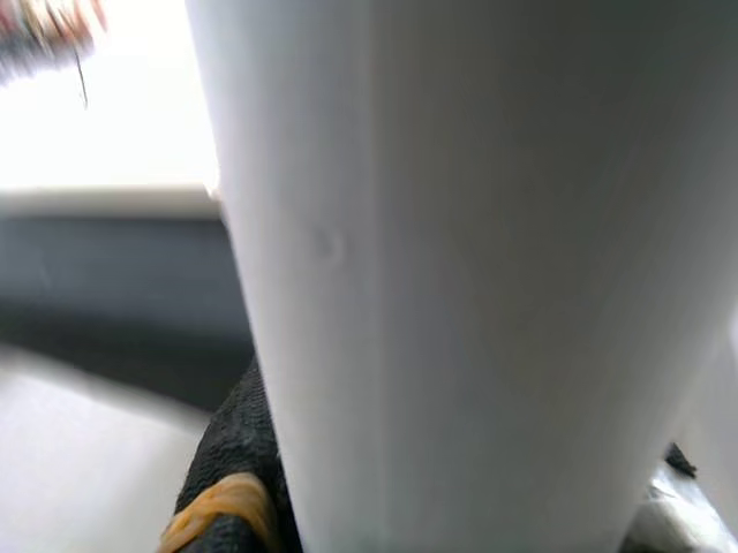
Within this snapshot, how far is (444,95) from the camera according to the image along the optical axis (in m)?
0.038

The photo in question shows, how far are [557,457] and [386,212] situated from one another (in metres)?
0.035

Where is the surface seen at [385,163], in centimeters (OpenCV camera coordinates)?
(0.1, -1.0, 4.1)

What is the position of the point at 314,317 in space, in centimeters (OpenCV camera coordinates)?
(-0.6, 0.5, 5.1)

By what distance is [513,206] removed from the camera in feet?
0.133

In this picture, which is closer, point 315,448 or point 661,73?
point 661,73

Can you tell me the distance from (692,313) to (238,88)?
0.052 metres

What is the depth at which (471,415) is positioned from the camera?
0.050m

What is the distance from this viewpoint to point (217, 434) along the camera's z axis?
0.067m

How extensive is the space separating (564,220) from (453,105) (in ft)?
0.046

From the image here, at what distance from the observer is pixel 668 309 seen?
0.155 feet

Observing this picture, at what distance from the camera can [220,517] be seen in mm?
60

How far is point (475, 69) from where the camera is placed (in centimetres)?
3.7

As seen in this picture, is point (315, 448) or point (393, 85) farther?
point (315, 448)

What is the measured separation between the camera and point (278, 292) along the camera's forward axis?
53 mm

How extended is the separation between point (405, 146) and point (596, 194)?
0.056ft

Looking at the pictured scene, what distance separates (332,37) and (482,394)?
37mm

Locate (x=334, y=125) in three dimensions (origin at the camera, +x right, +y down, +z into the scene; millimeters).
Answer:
(-3, -13, 41)

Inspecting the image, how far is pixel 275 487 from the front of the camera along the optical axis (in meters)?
0.064

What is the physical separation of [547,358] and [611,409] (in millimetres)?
12
